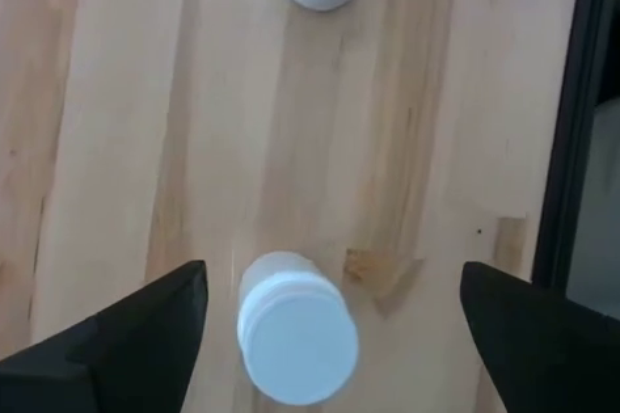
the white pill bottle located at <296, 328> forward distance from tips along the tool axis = 1.6 centimetres.
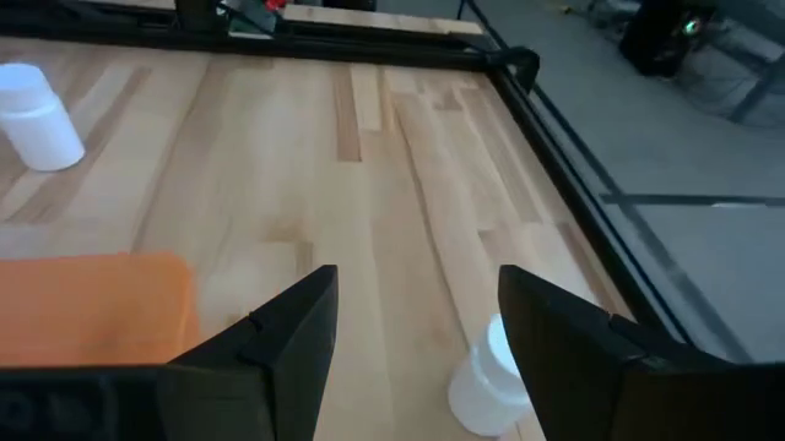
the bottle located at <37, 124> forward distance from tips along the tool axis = 19.6 centimetres.
